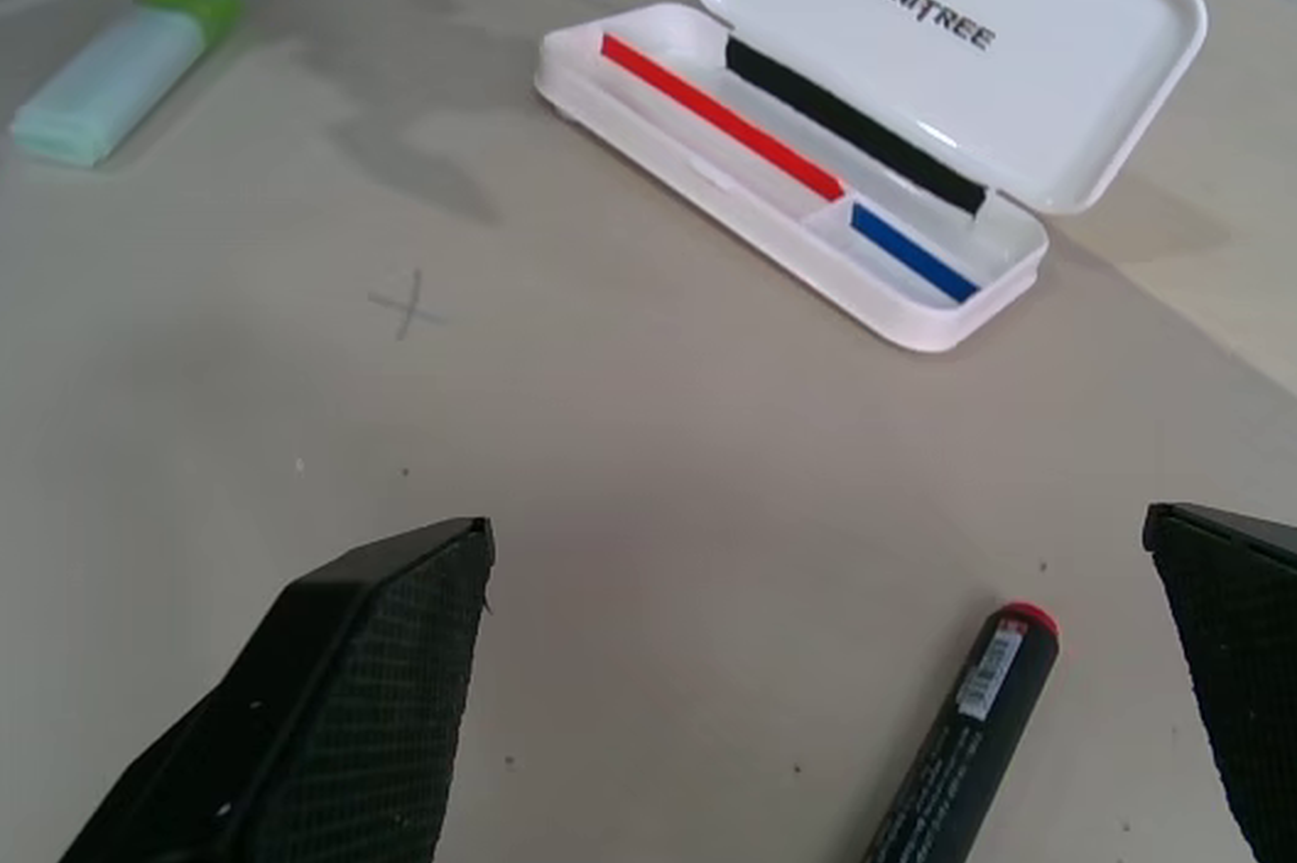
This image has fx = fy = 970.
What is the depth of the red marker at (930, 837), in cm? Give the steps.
Physical size ≈ 1.8 cm
Edge pixels: (886, 818), (967, 854)
Apparent size = sqrt((967 - 886)^2 + (854 - 818)^2) = 89 px
Distance = focal length * physical size / apparent size = 970 * 1.8 / 89 = 19.6 cm
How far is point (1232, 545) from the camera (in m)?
0.09
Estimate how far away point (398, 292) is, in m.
0.30
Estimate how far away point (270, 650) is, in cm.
6.8
